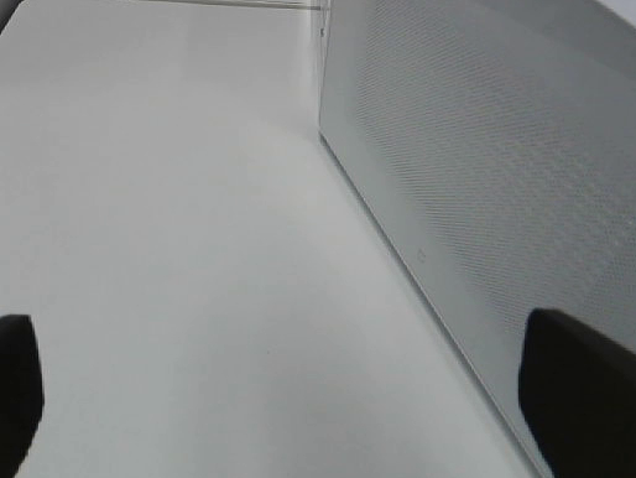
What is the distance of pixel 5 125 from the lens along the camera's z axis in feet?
1.670

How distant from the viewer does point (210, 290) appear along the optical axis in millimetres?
411

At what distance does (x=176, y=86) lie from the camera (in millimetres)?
555

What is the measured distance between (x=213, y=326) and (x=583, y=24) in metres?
0.269

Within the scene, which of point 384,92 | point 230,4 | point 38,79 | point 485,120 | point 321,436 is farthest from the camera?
point 230,4

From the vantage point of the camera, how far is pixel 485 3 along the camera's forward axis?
0.281 meters

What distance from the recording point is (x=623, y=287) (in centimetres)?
25.1

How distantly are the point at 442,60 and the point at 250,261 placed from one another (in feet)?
0.622

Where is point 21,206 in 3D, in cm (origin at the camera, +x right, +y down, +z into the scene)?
(-22.3, -2.5, 45.1)

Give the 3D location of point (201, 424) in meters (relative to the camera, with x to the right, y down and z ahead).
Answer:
(-0.066, 0.104, 0.352)

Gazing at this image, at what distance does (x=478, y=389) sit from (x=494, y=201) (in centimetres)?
12.5

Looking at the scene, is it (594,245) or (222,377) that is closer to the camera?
(594,245)

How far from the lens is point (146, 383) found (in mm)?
365

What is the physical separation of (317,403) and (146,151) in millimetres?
256

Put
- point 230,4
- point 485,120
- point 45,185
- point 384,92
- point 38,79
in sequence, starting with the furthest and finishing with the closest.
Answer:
1. point 230,4
2. point 38,79
3. point 45,185
4. point 384,92
5. point 485,120

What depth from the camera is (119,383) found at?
0.364 metres

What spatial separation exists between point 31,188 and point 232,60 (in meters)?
0.230

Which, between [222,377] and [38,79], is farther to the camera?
[38,79]

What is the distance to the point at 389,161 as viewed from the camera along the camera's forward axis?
41.9 cm

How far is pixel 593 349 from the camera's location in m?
0.104

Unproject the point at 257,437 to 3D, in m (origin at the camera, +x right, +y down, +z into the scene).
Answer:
(-0.034, 0.110, 0.349)

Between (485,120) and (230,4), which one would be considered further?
(230,4)

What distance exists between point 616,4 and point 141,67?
0.454 metres
